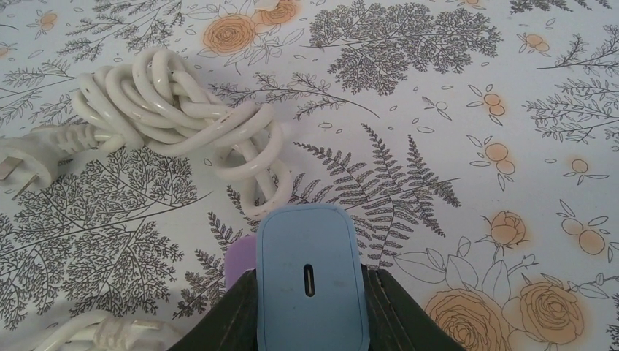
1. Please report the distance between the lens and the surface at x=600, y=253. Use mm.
It's about 151 mm away.
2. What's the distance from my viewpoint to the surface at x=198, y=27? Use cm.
Roughly 23.7 cm from the viewpoint.
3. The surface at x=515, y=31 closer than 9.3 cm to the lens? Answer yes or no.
No
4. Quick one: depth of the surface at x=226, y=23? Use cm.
Roughly 23.6 cm from the viewpoint.
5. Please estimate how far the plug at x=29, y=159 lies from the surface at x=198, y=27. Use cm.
~14.1 cm
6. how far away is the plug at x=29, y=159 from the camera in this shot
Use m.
Around 0.173 m.
